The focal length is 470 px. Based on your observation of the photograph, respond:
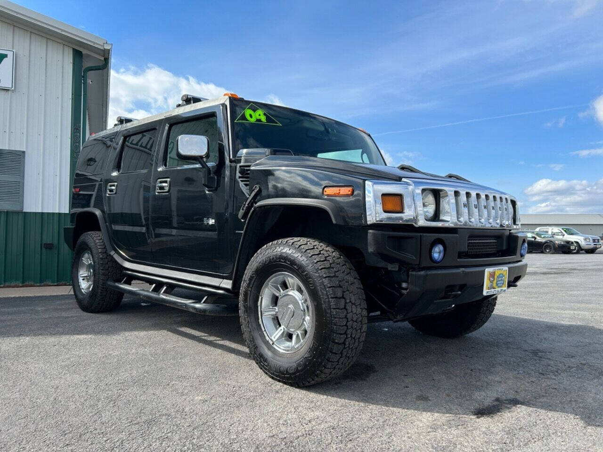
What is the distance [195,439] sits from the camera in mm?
2217

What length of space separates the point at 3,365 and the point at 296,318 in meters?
2.15

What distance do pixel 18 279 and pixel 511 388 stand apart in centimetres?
795

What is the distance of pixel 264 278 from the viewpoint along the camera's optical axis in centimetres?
313

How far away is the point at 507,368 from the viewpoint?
11.1 feet

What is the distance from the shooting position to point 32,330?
448 cm

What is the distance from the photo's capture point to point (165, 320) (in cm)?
500

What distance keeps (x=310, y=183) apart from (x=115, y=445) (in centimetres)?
175

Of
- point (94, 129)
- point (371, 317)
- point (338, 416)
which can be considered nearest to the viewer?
point (338, 416)

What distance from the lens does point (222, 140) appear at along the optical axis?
368 centimetres

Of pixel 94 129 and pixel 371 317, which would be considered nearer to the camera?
pixel 371 317

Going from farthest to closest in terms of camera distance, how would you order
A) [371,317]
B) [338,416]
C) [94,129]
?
[94,129]
[371,317]
[338,416]

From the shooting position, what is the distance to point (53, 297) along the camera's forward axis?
22.4 feet

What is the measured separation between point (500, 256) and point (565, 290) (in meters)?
5.61

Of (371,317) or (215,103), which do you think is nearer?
(371,317)

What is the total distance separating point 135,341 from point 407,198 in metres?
2.66

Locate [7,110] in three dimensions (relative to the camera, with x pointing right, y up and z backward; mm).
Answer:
(-5033, 1973, -8094)

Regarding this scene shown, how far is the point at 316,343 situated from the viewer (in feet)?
8.98

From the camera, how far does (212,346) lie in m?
3.89

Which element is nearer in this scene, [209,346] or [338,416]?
[338,416]

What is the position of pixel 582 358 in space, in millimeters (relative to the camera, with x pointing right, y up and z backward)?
(2168, -1025, -3650)

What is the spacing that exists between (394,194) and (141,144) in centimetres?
301

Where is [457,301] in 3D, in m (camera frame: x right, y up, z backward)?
(1.02, -0.49, -3.09)
